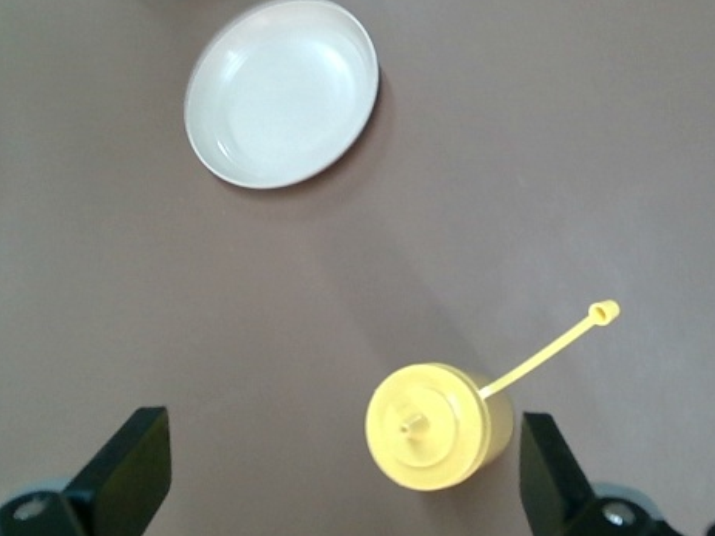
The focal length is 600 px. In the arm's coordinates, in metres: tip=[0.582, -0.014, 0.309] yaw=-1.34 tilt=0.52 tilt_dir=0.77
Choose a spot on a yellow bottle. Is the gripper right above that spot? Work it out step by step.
Yellow bottle: at (434, 427)
Spot straight below the gripper: (447, 416)
Gap right in the image: about -0.006 m
Gap up in the image: about -0.005 m
Image right, in the arm's axes = (cos(yaw), sin(yaw)) = (cos(-1.34), sin(-1.34)) = (0.229, -0.973)
Image up, in the arm's axes = (-sin(yaw), cos(yaw)) = (0.973, 0.229)
Move = gap right * image right + gap up * image up = -0.006 * (0.229, -0.973) + (-0.005) * (0.973, 0.229) = (-0.006, 0.005) m
New position = tip + move = (0.582, -0.014) + (-0.006, 0.005) = (0.576, -0.009) m
Length of the move = sqrt((-0.006)^2 + 0.005^2) = 0.008 m
Lined up (within 0.02 m)? 0.008 < 0.02, so yes
